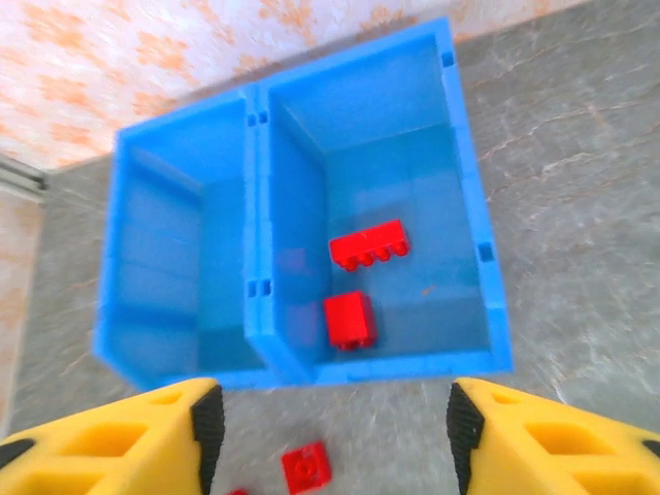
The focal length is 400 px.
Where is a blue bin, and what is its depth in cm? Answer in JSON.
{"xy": [234, 186], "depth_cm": 44.6}
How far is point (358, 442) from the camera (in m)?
0.33
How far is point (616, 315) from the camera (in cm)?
29.0
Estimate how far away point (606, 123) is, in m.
0.33
